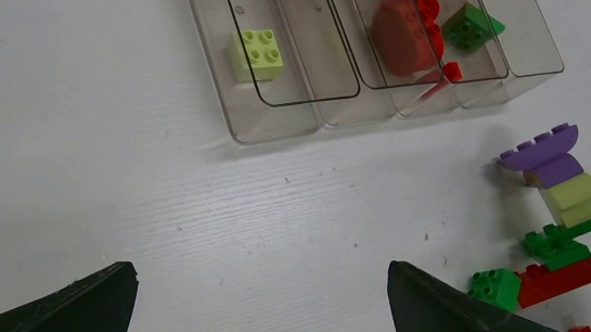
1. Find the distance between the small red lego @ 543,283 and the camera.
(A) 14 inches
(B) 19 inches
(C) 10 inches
(A) 14 inches
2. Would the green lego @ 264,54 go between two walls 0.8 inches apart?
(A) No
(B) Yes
(A) No
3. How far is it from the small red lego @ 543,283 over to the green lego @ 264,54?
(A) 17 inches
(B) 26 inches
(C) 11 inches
(C) 11 inches
